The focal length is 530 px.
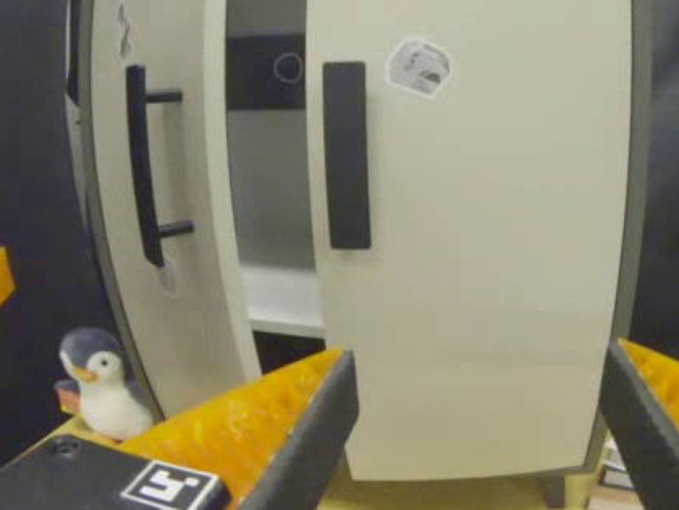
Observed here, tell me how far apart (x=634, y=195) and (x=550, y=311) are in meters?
0.125

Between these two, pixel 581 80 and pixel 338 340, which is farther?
pixel 338 340

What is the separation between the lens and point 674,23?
70.7 cm

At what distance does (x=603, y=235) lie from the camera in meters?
0.359

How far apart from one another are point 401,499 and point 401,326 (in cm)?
39.9

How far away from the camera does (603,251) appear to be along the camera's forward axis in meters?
0.364

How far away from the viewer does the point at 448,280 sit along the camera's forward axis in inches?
15.38

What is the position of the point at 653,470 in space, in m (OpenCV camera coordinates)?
(0.064, 0.059, 0.091)

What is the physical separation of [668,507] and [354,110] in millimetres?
314

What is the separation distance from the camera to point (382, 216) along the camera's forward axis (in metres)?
0.377

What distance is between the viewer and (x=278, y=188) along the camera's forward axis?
738 millimetres

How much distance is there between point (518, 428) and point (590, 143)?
0.300m

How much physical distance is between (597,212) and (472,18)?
0.189 meters

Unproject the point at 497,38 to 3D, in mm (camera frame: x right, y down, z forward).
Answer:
(106, -169, 316)

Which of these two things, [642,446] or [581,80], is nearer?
[642,446]

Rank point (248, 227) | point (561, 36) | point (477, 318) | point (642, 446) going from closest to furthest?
1. point (642, 446)
2. point (561, 36)
3. point (477, 318)
4. point (248, 227)

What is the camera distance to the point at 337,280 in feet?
1.320

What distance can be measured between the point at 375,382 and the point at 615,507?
1.296 ft

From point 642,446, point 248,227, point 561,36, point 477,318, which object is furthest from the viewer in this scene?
point 248,227

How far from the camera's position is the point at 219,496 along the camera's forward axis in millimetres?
85

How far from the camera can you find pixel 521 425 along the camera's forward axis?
0.439m

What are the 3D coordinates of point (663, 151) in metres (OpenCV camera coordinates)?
(0.599, -0.201, 0.806)

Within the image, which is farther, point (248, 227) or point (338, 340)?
point (248, 227)
